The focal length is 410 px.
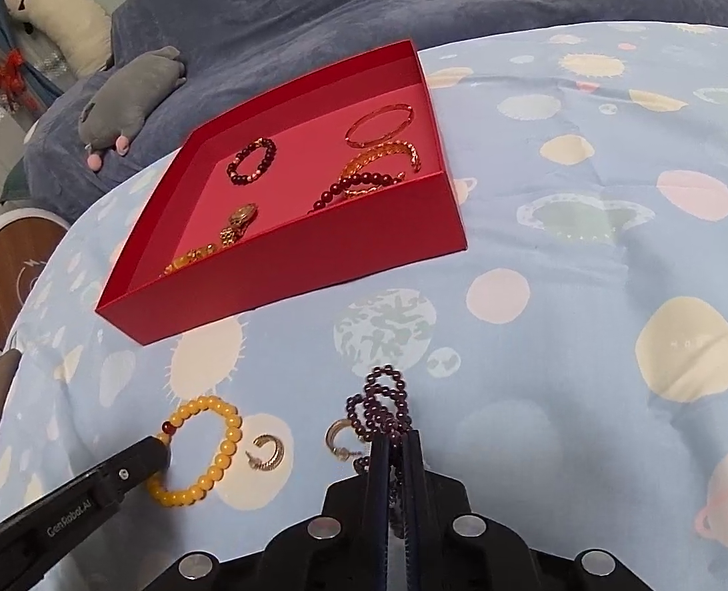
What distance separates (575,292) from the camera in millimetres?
164

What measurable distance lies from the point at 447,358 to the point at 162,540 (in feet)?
0.57

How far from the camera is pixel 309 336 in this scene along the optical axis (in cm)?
21.1

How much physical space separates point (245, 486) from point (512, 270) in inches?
6.35

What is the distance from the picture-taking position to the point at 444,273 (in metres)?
0.20

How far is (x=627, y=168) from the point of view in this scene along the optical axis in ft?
0.65

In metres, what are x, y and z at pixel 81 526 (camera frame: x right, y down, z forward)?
(-0.116, 0.086, 0.117)

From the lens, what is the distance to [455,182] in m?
0.24

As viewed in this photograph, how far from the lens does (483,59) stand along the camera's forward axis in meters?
0.36

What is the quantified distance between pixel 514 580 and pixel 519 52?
0.44 meters

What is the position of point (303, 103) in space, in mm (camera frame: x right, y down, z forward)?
(-62, -190, 375)

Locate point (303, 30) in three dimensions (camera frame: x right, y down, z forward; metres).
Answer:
(-0.172, -0.711, 0.934)

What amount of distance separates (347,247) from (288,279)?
0.132ft

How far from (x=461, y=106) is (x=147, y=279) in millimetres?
284

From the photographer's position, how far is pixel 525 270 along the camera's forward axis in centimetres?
18.3

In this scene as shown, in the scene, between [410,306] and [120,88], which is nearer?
[410,306]

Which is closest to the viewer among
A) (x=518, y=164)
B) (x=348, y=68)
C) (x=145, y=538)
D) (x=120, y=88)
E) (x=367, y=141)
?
(x=145, y=538)

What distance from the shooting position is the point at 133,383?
255 mm

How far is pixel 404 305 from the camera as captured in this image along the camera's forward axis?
19.8 centimetres

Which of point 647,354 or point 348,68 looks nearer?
point 647,354

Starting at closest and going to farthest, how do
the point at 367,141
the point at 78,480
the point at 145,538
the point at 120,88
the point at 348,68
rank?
the point at 78,480, the point at 145,538, the point at 367,141, the point at 348,68, the point at 120,88

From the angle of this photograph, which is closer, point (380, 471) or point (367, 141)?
point (380, 471)

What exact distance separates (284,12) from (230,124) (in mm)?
969
